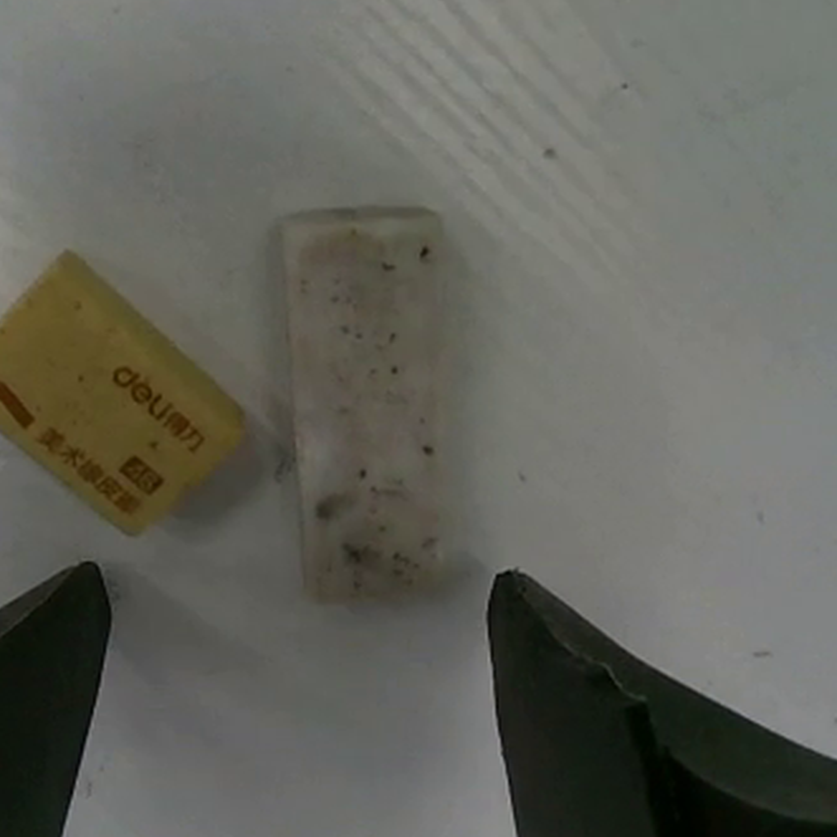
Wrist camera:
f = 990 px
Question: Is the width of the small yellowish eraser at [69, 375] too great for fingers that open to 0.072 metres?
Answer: No

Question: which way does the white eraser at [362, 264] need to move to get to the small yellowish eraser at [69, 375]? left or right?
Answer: Left

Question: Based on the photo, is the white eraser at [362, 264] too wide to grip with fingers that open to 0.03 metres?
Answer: No

